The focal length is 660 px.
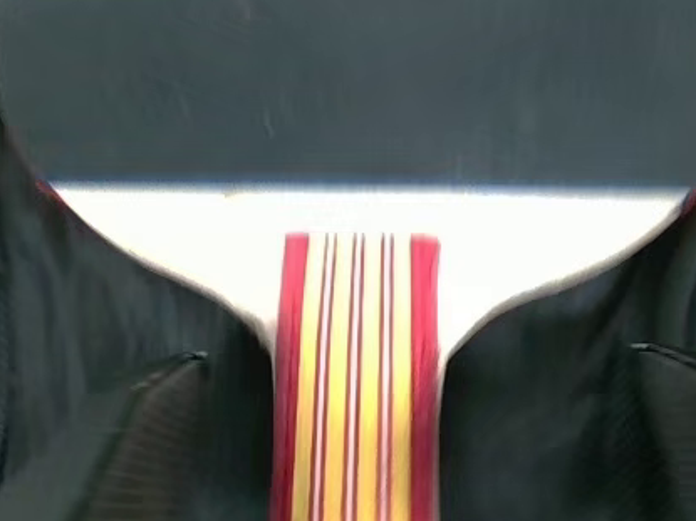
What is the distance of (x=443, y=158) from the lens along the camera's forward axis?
12.8cm

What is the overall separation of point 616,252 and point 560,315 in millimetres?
15

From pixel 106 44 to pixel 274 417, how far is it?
0.084m

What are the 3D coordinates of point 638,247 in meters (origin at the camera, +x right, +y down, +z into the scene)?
(0.055, -0.003, 0.126)

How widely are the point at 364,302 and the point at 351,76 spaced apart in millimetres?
47

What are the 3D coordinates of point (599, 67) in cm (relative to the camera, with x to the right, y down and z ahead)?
(5.0, -3.8, 13.4)

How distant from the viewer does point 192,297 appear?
126 millimetres

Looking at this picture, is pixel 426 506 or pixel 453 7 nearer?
pixel 426 506

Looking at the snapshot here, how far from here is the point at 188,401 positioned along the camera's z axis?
90mm

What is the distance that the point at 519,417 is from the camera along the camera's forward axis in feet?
0.394

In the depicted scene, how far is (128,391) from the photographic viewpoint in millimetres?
80

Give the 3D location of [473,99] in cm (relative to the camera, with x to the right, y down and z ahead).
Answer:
(2.5, -3.1, 13.2)

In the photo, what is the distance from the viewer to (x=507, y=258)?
121mm

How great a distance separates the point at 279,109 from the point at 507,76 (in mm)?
45

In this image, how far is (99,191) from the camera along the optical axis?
0.415 ft

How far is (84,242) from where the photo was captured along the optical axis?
0.132m

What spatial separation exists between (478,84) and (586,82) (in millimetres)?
21

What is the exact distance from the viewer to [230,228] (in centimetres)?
12.3

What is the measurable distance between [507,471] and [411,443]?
2.4 centimetres
